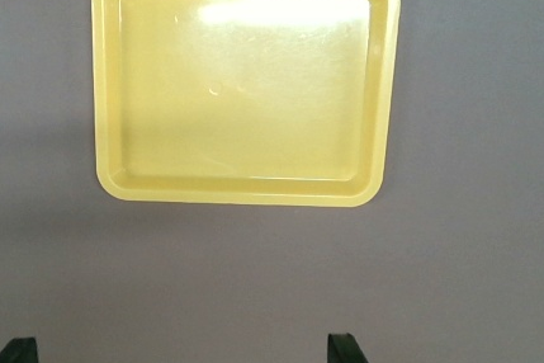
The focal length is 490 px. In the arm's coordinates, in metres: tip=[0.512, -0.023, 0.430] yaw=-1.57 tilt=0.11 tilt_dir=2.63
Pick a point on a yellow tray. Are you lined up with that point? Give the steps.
Yellow tray: pixel (245, 78)
Going straight down, the gripper lands at: (223, 138)
Offset right in the picture: about 0.026 m
Offset up in the picture: about 0.071 m
Picture right, in the arm's axes = (cos(yaw), sin(yaw)) = (cos(-1.57), sin(-1.57)) = (0.001, -1.000)
Picture up, in the arm's axes = (-sin(yaw), cos(yaw)) = (1.000, 0.001)
Move = offset right * picture right + offset up * picture up = 0.026 * (0.001, -1.000) + 0.071 * (1.000, 0.001) = (0.071, -0.026) m
Goal = tip + move = (0.512, -0.023) + (0.071, -0.026) = (0.583, -0.049) m
Distance to move = sqrt(0.071^2 + (-0.026)^2) = 0.076 m
Lined up (within 0.02 m)? 0.076 >= 0.02, so no
